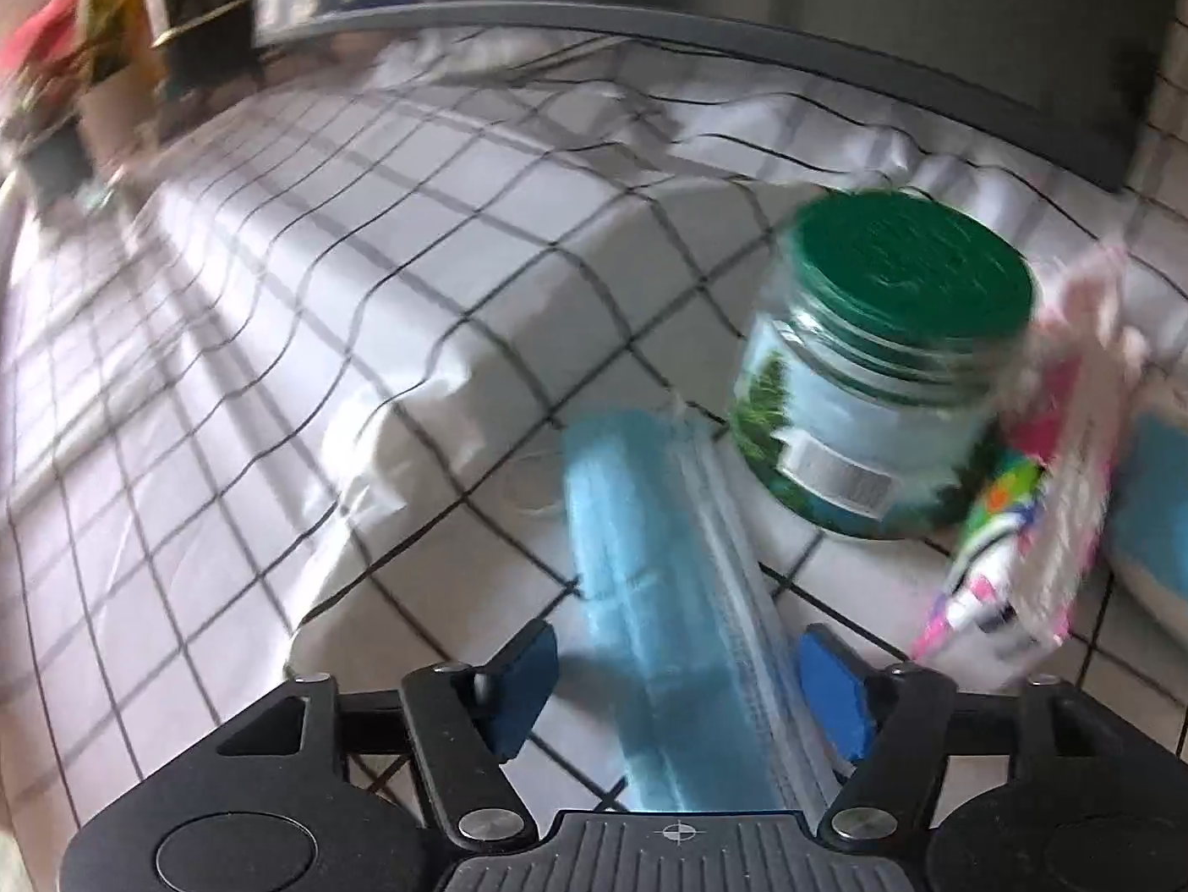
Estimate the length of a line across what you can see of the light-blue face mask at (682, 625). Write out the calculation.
Physical span ~ 4.9 cm
Edge pixels: (591, 648), (771, 604)
Span in pixels = sqrt((771 - 591)**2 + (648 - 604)**2) = 185 px
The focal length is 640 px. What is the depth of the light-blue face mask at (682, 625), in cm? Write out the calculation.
Depth = focal length * physical span / span in pixels = 640 * 4.9 / 185 = 17.0 cm
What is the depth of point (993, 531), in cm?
12.8
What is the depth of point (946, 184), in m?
0.254
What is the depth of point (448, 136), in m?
0.249
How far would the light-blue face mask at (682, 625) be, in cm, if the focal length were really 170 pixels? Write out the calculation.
Depth = focal length * physical span / span in pixels = 170 * 4.9 / 185 = 4.5 cm
